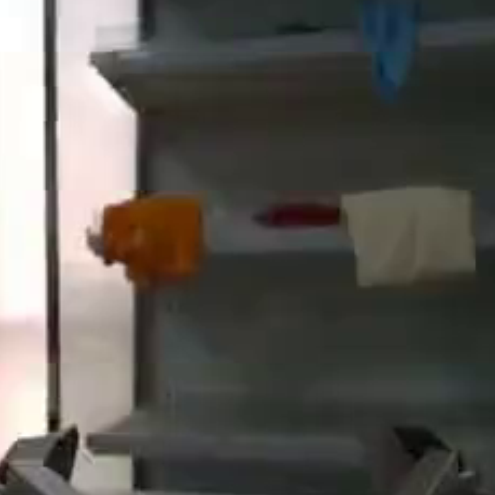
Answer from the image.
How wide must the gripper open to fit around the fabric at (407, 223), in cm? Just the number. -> 19.3
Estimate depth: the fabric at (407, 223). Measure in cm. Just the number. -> 117.9
